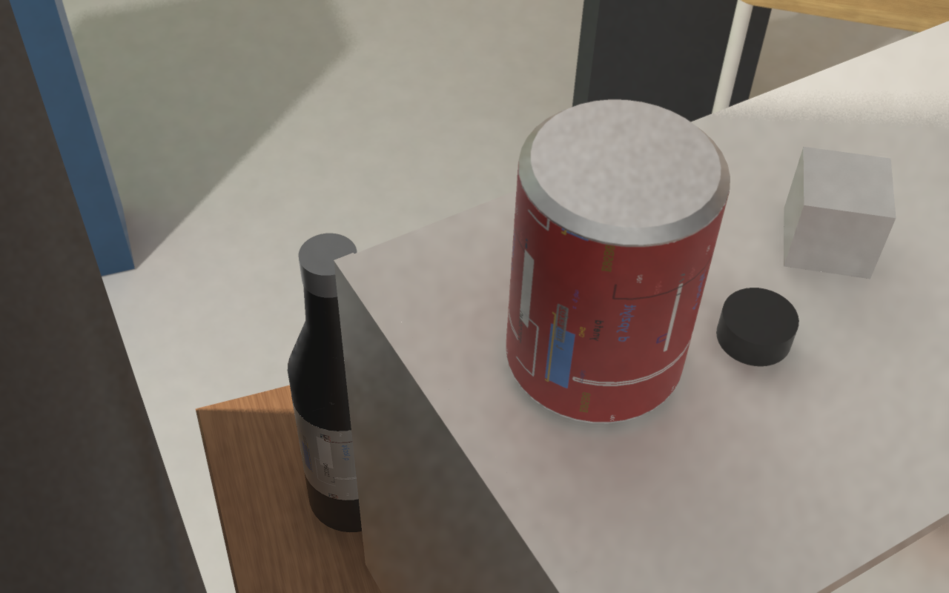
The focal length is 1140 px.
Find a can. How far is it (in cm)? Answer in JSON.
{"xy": [610, 256], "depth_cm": 37.9}
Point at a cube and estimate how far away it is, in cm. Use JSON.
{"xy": [838, 213], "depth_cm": 48.5}
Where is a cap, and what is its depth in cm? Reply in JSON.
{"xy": [757, 326], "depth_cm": 47.2}
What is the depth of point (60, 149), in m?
1.881
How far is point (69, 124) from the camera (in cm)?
185.2
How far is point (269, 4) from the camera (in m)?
2.702
